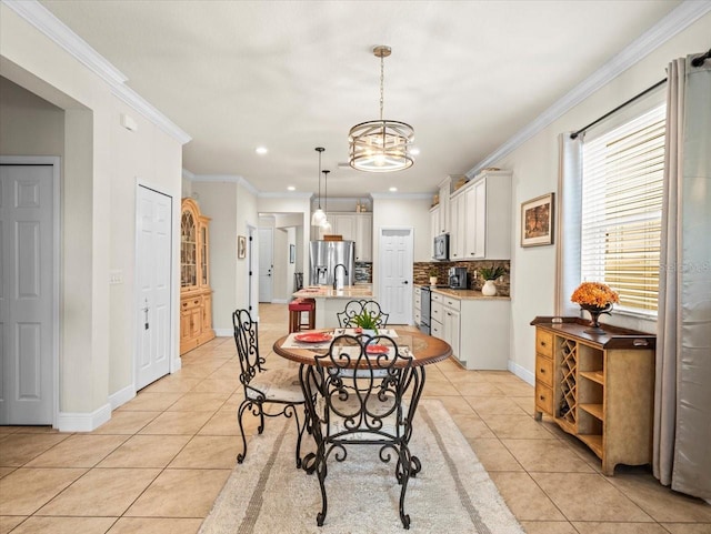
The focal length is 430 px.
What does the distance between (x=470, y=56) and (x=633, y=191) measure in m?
1.49

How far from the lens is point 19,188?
3.19 m

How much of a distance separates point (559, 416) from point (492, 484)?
105cm

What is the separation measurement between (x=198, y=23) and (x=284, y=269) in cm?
1034

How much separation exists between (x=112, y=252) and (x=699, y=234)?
398 centimetres

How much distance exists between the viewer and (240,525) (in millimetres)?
2037

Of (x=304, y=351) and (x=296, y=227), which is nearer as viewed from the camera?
(x=304, y=351)

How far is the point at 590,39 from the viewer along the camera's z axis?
9.16ft

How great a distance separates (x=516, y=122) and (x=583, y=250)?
1.56 metres

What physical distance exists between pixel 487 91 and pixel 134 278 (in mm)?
3479

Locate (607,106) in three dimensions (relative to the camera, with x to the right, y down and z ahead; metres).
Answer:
(1.91, -1.22, 3.29)

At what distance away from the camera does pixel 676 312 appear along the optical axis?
7.58 ft

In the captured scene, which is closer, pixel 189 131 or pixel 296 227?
pixel 189 131

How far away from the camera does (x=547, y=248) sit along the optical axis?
4.13 metres

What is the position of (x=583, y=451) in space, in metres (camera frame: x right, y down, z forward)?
(1.53, 1.24, 2.92)

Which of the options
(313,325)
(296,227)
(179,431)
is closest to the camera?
(179,431)

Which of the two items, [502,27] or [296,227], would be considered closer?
[502,27]

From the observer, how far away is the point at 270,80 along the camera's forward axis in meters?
3.45

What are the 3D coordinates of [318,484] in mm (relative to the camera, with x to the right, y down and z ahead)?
(-208, 1215, 2422)

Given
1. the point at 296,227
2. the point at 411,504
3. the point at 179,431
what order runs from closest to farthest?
the point at 411,504, the point at 179,431, the point at 296,227

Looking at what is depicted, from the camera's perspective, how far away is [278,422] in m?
3.36

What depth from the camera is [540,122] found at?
4242 mm

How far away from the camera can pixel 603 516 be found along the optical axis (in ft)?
7.08
